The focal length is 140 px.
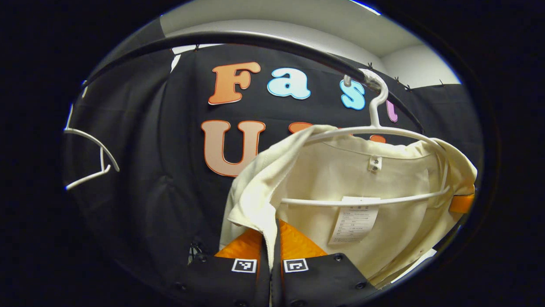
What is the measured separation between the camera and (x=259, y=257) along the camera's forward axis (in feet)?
0.242

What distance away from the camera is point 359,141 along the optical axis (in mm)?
146

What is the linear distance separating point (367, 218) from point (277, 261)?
0.468ft

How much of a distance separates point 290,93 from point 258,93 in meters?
0.167

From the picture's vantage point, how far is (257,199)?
0.379ft

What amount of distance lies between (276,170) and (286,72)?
2.526 feet

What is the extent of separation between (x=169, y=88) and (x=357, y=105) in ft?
3.705

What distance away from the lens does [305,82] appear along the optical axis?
67.2 centimetres

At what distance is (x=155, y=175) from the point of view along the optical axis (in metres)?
0.509

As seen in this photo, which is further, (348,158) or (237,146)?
(237,146)

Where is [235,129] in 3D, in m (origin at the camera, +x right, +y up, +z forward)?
(-0.177, 0.132, 0.643)

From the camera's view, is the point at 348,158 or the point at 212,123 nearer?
the point at 348,158

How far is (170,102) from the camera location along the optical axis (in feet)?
1.898

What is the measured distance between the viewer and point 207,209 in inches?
28.45

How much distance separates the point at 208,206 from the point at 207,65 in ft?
3.213

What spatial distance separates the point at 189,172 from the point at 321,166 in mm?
741

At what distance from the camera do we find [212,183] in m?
0.686

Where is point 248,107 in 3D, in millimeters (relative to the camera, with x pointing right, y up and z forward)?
(-114, 254, 643)

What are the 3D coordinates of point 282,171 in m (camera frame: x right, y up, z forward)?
(0.009, -0.019, 0.130)

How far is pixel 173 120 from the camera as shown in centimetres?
59.1

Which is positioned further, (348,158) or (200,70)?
(200,70)
